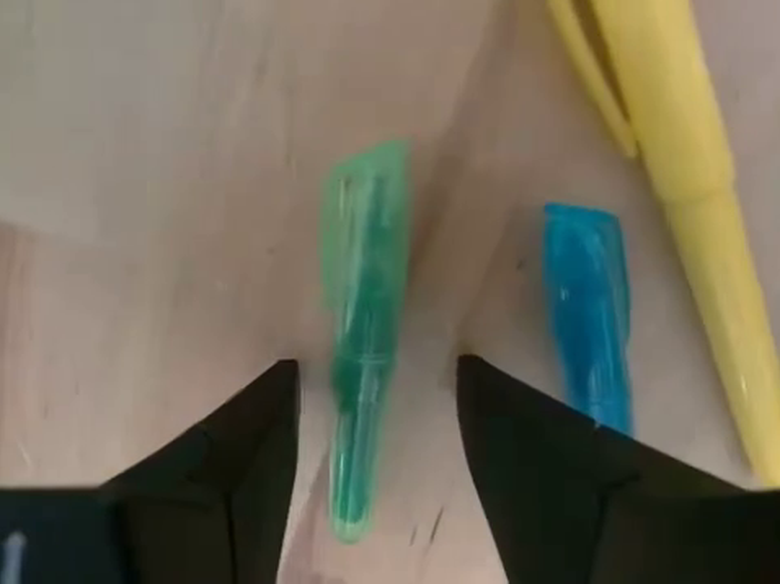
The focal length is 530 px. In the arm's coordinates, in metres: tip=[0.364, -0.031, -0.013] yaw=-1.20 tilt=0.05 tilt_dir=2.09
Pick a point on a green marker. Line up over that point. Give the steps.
Green marker: at (359, 330)
Going straight down, the gripper lands at: (382, 386)
Offset right in the picture: about -0.005 m
Offset up in the picture: about 0.014 m
Picture right, in the arm's axes = (cos(yaw), sin(yaw)) = (cos(-1.20), sin(-1.20)) = (0.362, -0.932)
Picture up, in the arm's axes = (-sin(yaw), cos(yaw)) = (0.932, 0.362)
Move = offset right * picture right + offset up * picture up = -0.005 * (0.362, -0.932) + 0.014 * (0.932, 0.362) = (0.011, 0.010) m
Target = tip + move = (0.364, -0.031) + (0.011, 0.010) = (0.375, -0.021) m
Distance to move = sqrt(0.011^2 + 0.010^2) = 0.015 m
Lined up already (within 0.02 m)? 0.015 < 0.02, so yes
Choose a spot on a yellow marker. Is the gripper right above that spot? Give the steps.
Yellow marker: at (697, 209)
Going straight down, the gripper lands at: (382, 386)
Offset right in the picture: about 0.050 m
Offset up in the picture: about 0.040 m
Picture right, in the arm's axes = (cos(yaw), sin(yaw)) = (cos(-1.20), sin(-1.20)) = (0.362, -0.932)
Picture up, in the arm's axes = (-sin(yaw), cos(yaw)) = (0.932, 0.362)
Move = offset right * picture right + offset up * picture up = 0.050 * (0.362, -0.932) + 0.040 * (0.932, 0.362) = (0.055, -0.032) m
Target = tip + move = (0.364, -0.031) + (0.055, -0.032) = (0.419, -0.063) m
Distance to move = sqrt(0.055^2 + (-0.032)^2) = 0.064 m
Lined up (within 0.02 m)? 0.064 >= 0.02, so no
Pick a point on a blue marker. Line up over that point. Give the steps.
Blue marker: at (585, 330)
Going straight down, the gripper lands at: (382, 386)
Offset right in the picture: about 0.036 m
Offset up in the picture: about 0.016 m
Picture right, in the arm's axes = (cos(yaw), sin(yaw)) = (cos(-1.20), sin(-1.20)) = (0.362, -0.932)
Picture up, in the arm's axes = (-sin(yaw), cos(yaw)) = (0.932, 0.362)
Move = offset right * picture right + offset up * picture up = 0.036 * (0.362, -0.932) + 0.016 * (0.932, 0.362) = (0.028, -0.028) m
Target = tip + move = (0.364, -0.031) + (0.028, -0.028) = (0.392, -0.059) m
Distance to move = sqrt(0.028^2 + (-0.028)^2) = 0.040 m
Lined up already (within 0.02 m)? 0.040 >= 0.02, so no
